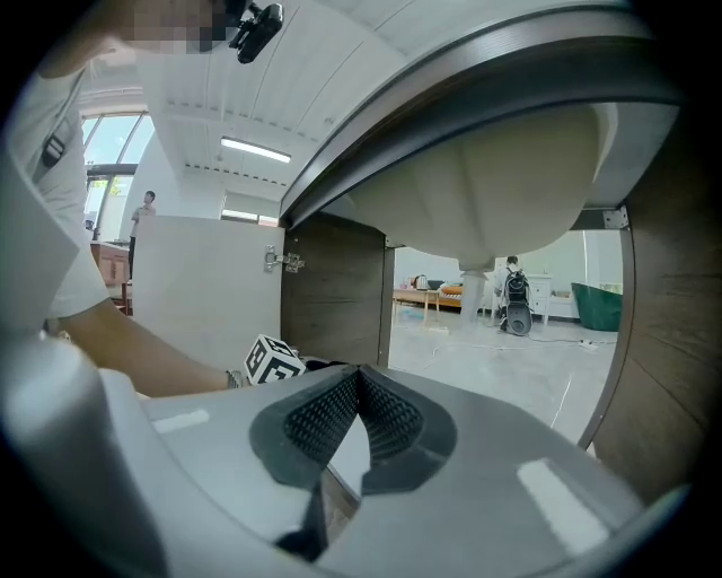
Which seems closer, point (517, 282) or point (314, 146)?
point (517, 282)

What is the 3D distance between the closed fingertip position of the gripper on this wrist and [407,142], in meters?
0.187

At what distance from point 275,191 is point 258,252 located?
456.3cm

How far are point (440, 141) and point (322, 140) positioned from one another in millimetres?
3282

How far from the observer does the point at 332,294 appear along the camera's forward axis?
529 mm

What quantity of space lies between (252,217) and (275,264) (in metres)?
4.469

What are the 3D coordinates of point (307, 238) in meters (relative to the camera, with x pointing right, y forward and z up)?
(-0.154, 0.466, 0.125)

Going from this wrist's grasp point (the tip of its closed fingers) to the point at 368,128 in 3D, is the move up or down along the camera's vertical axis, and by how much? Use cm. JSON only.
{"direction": "up", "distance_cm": 21.2}

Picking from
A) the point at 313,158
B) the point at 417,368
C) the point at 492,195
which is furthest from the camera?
the point at 417,368

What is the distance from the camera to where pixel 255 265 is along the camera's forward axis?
0.362 meters

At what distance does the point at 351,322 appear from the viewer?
581 millimetres

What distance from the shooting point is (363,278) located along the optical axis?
61.1 cm

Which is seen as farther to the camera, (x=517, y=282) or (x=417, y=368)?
(x=517, y=282)

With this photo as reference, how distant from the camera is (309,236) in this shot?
47.0cm

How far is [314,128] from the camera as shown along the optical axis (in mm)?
2063

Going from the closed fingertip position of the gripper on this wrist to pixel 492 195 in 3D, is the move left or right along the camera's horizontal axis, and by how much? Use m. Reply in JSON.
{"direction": "right", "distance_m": 0.171}

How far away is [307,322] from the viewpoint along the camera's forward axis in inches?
18.73

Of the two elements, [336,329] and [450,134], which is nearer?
[450,134]

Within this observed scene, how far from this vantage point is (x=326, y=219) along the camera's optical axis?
50.3 cm

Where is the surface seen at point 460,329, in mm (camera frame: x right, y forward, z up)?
(1260, 1943, -588)

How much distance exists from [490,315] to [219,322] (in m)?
3.740

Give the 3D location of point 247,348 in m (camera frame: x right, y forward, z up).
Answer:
(-0.276, 0.354, -0.159)

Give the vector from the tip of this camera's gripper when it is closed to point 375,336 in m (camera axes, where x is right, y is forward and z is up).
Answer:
(0.062, 0.553, -0.164)

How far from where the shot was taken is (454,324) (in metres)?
2.174

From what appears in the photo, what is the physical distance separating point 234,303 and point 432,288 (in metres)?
4.119

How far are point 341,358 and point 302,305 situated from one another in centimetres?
24.0

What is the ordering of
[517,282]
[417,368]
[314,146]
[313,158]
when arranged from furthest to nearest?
[314,146], [517,282], [417,368], [313,158]
